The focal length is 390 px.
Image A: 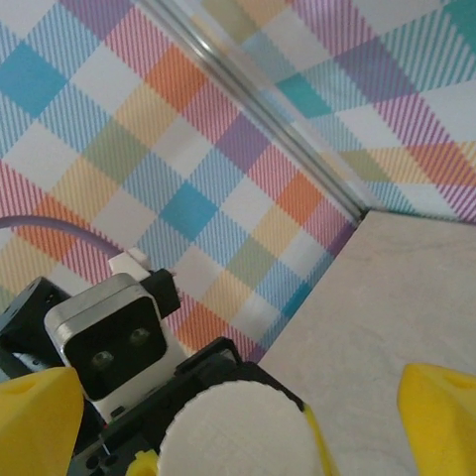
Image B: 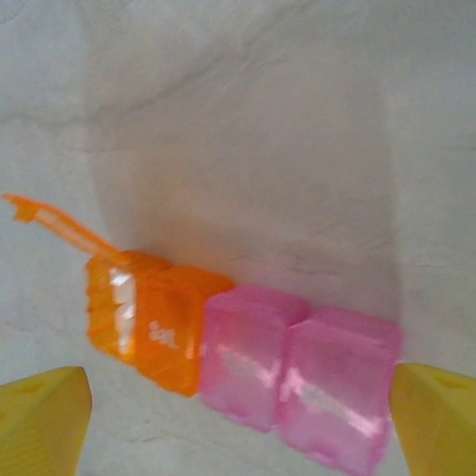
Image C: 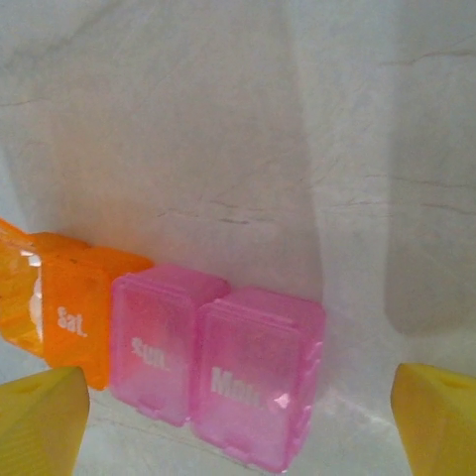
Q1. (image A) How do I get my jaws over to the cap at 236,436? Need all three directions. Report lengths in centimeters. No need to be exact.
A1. 0 cm left; 2 cm down; 0 cm back

